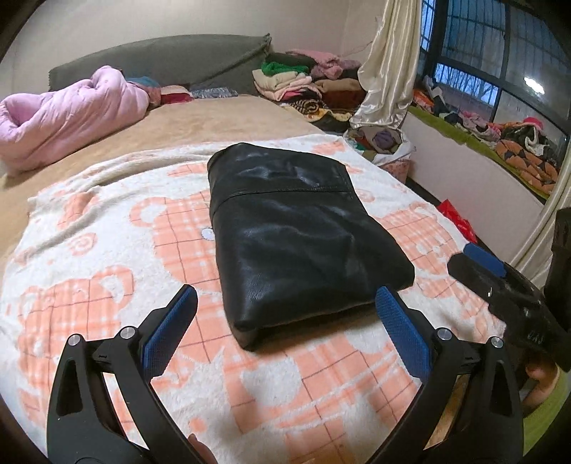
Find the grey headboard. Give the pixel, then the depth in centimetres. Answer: (161, 61), 122.1 cm
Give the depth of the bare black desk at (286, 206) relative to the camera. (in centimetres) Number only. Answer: no bare black desk in view
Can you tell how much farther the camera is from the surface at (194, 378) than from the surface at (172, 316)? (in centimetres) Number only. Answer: 8.3
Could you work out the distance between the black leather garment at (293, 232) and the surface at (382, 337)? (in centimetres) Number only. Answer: 17.4
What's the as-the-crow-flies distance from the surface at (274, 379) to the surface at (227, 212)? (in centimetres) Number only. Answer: 18.9
